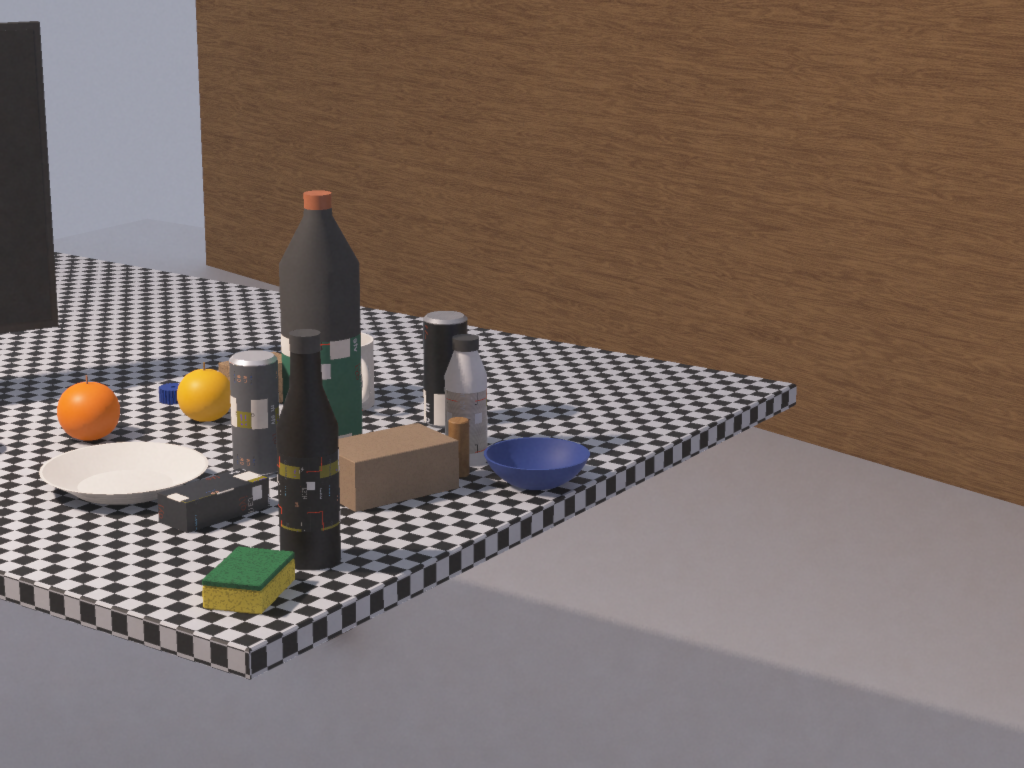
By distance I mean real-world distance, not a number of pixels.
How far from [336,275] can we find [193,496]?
29.0 cm

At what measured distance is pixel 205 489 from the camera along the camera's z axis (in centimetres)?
207.6

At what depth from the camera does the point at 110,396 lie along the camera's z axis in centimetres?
233.0

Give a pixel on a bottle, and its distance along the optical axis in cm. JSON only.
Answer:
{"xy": [468, 393], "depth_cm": 223.2}

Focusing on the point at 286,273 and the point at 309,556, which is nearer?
the point at 309,556

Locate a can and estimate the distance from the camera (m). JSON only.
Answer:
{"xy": [254, 411], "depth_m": 2.191}

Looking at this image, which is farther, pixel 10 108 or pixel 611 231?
pixel 611 231

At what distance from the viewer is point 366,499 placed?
2.112 metres

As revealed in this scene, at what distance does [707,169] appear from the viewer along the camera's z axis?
5501 mm

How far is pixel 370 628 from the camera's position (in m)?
4.176

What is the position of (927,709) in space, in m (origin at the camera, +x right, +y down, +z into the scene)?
(0.790, 0.619, 3.806)

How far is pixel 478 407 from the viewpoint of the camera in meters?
2.241

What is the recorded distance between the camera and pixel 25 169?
2.402 m

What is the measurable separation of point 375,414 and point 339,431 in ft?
0.794

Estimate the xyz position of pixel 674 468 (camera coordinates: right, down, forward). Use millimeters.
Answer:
(422, 219, 5195)

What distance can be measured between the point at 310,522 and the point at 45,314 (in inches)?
26.88

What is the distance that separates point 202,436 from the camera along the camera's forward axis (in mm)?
2362

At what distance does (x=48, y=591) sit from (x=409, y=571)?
0.344 m

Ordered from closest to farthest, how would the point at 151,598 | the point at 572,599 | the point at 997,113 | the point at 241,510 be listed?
the point at 151,598 < the point at 241,510 < the point at 572,599 < the point at 997,113
